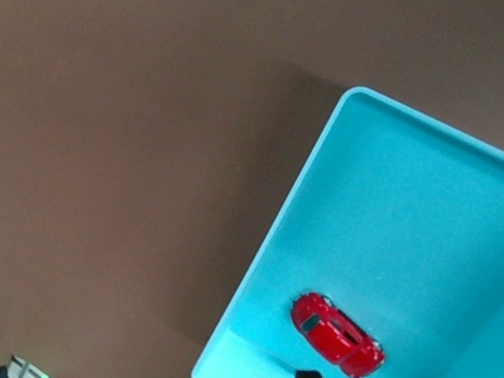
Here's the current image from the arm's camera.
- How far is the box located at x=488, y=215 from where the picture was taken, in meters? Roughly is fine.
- 0.44 m.
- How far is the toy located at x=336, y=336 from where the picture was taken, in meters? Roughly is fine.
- 0.49 m.
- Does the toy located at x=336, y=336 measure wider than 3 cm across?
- Yes
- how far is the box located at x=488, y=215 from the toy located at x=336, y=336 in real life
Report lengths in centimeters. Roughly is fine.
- About 18 cm apart.
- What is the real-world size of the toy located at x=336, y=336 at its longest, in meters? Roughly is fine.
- It's 0.10 m long.
